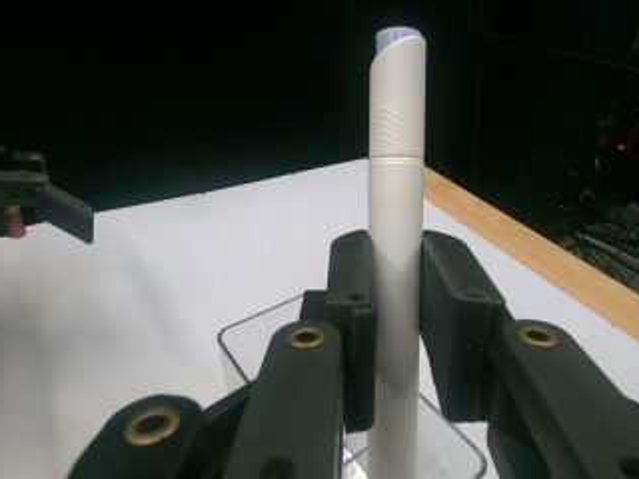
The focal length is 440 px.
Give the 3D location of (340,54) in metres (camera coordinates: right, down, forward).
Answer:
(0.041, -0.350, 0.818)

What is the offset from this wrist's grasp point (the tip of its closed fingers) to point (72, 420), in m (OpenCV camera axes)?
(-0.176, 0.111, 0.180)

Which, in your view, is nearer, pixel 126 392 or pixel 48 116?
pixel 126 392

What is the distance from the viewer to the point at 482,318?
70 mm

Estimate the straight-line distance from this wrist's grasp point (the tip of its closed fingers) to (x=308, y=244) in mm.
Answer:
360

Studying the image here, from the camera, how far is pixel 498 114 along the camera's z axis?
154.3cm

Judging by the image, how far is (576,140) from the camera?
148.8cm

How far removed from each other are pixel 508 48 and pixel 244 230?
1149mm

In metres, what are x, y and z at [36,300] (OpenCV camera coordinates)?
(-0.239, 0.052, 0.382)

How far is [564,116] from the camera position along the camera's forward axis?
1475 millimetres

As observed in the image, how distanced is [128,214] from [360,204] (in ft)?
0.89

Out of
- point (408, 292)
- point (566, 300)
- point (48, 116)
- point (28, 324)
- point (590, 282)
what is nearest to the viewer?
point (408, 292)

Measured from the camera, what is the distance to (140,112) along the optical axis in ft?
2.20

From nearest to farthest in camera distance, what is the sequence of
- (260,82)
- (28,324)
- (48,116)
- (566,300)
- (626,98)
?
(28,324), (566,300), (48,116), (260,82), (626,98)

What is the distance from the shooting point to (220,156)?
765 millimetres

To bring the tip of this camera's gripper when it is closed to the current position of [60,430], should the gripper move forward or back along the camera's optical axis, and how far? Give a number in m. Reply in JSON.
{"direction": "forward", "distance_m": 0.175}

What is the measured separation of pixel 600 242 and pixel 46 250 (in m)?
1.96

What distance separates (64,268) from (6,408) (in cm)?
15.0

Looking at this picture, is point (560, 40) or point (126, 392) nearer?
point (126, 392)

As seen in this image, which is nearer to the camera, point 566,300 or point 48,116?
point 566,300

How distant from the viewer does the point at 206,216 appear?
0.51 metres

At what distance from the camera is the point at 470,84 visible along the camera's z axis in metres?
1.44

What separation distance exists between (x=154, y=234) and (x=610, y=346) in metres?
0.45

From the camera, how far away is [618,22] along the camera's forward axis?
1294 mm

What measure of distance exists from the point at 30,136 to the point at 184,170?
0.21 m

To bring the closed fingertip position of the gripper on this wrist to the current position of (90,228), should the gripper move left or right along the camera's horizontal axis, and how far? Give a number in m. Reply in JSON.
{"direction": "left", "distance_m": 0.157}

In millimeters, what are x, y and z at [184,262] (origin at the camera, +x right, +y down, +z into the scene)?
(-131, 22, 435)
